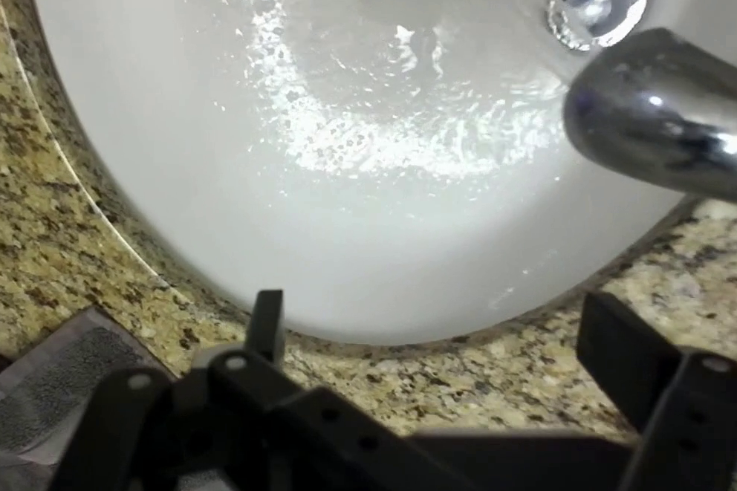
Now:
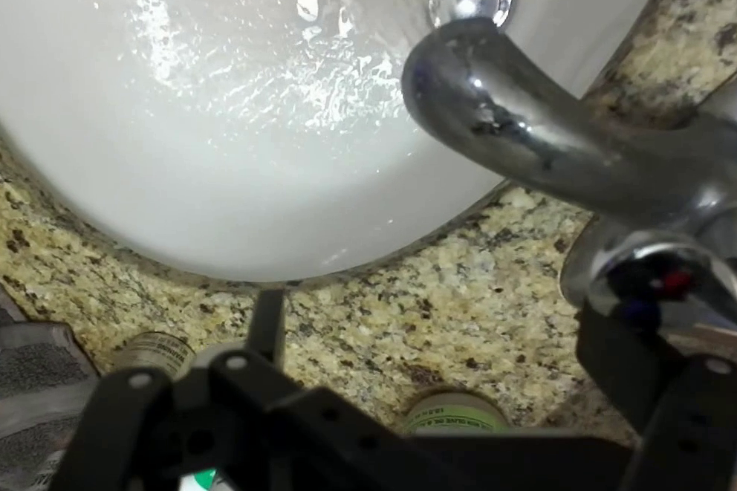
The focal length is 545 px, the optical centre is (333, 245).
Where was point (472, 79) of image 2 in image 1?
[652, 100]
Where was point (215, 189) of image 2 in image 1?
[359, 255]
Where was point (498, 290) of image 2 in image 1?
[711, 316]
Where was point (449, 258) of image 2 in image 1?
[640, 288]
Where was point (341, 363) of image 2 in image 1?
[529, 418]
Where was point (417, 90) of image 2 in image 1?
[586, 126]
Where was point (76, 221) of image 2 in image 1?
[236, 311]
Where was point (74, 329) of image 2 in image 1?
hidden
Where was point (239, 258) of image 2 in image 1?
[397, 321]
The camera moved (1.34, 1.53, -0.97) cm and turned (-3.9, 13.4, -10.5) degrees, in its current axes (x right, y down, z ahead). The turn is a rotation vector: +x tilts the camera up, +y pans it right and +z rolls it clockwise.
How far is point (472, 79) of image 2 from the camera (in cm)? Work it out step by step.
Same point in image 1: (652, 100)
Lens distortion: small
With the camera's turn undone = (652, 100) rotated by (3.9, -13.4, 10.5) degrees = (525, 122)
Disparity in x = 525 - 472 = 53 px
Pixels from centre = 525 - 333 = 192 px
Depth = (focal length × move right - pixels from centre × move ahead) / disparity = (545 × 1.34 - 192 × (-0.97)) / 53 = (730.3 - (-186.24)) / 53 = 916.54 / 53 = 17.3 cm
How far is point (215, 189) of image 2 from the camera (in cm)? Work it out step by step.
Same point in image 1: (359, 255)
Lens distortion: small
With the camera's turn undone = (359, 255) rotated by (3.9, -13.4, 10.5) degrees = (232, 211)
Disparity in y = 211 - 189 = 22 px
Pixels from centre = 211 - 245 = -34 px
Depth = (focal length × move down - pixels from centre × move ahead) / disparity = (545 × 1.53 - (-34) × (-0.97)) / 22 = (833.85 - 32.98) / 22 = 800.87 / 22 = 36.4 cm
